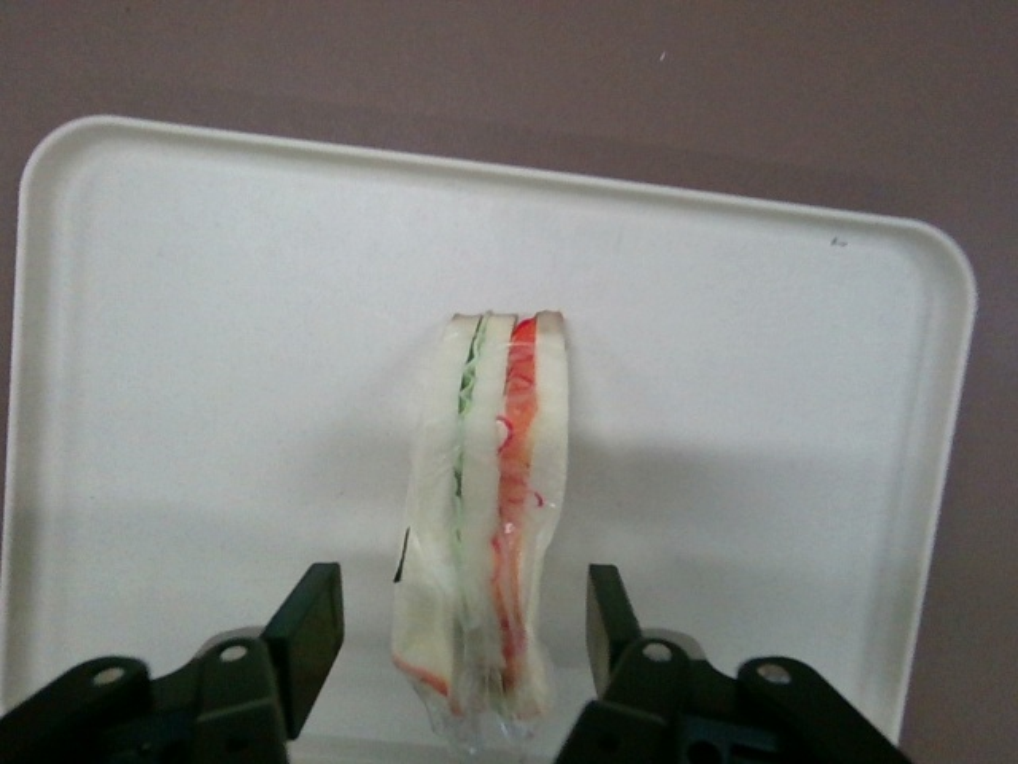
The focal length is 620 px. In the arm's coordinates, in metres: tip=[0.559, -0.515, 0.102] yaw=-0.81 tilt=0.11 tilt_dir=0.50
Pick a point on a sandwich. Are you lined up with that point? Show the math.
Sandwich: at (487, 526)
Spot straight below the gripper: (470, 561)
Gap right in the image ≈ 0.005 m
Gap up in the image ≈ 0.010 m
Image right, in the arm's axes = (cos(yaw), sin(yaw)) = (cos(-0.81), sin(-0.81)) = (0.689, -0.724)
Image up, in the arm's axes = (-sin(yaw), cos(yaw)) = (0.724, 0.689)
Move = gap right × image right + gap up × image up = 0.005 × (0.689, -0.724) + 0.010 × (0.724, 0.689) = (0.011, 0.003) m
Target = tip + move = (0.559, -0.515) + (0.011, 0.003) = (0.570, -0.512) m
Length of the move = √(0.011² + 0.003²) = 0.011 m
Lined up (within 0.02 m)? 0.011 < 0.02, so yes
